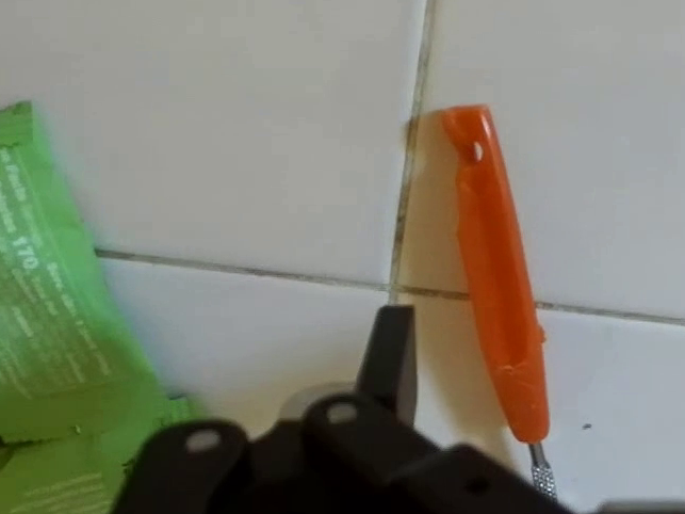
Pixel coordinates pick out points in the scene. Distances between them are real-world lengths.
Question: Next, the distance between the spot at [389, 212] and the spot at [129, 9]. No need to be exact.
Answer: I'd say 3 inches.

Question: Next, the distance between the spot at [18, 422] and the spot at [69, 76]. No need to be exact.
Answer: I'd say 4 inches.

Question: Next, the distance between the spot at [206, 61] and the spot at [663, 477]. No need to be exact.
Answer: I'd say 8 inches.

